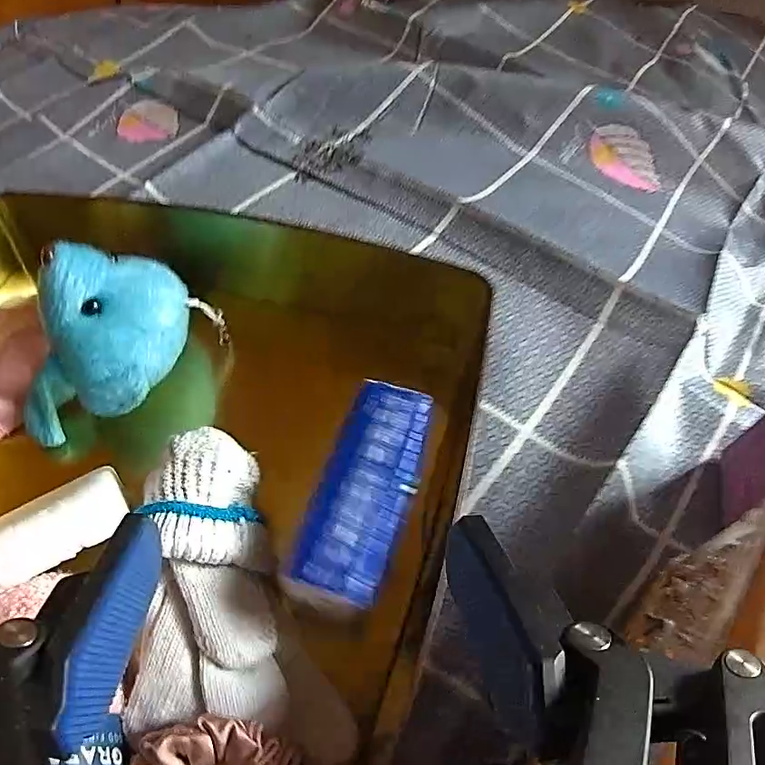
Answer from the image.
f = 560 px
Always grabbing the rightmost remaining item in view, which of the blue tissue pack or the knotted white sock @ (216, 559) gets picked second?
the knotted white sock
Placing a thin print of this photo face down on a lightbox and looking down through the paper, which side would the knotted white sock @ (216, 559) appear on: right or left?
right
